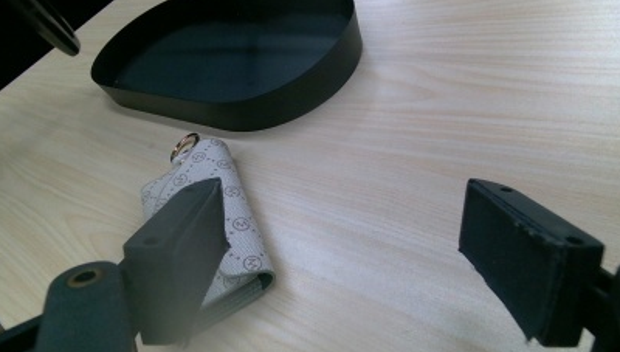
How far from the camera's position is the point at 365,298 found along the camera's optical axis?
0.153m

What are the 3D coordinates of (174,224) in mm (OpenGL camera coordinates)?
(-29, -10, -73)

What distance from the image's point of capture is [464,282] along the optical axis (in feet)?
0.468

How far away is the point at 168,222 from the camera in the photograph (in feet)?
0.240

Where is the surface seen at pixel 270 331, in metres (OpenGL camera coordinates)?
(-0.019, -0.073, -0.158)

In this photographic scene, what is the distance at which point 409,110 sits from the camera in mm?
210

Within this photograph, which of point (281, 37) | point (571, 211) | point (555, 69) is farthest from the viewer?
point (281, 37)

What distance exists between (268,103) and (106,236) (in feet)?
0.475

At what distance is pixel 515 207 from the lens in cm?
7.5

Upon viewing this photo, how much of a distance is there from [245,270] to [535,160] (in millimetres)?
149

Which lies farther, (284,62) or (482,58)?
(284,62)

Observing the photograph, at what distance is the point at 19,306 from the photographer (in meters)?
0.219

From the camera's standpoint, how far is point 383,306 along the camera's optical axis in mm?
148

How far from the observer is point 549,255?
2.44 inches

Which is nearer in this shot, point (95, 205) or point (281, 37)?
point (95, 205)

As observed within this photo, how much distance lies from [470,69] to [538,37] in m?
0.046

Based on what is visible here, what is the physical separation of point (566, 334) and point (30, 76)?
2.148 ft

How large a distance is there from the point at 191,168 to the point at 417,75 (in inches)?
6.26

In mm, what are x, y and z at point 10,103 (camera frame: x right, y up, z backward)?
(-405, 99, -455)

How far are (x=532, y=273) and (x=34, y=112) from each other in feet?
1.695

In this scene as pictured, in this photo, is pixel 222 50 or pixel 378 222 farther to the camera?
pixel 222 50

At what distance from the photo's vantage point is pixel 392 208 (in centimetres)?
17.4

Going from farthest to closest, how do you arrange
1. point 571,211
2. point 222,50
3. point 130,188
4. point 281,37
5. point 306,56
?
point 222,50 → point 281,37 → point 306,56 → point 130,188 → point 571,211
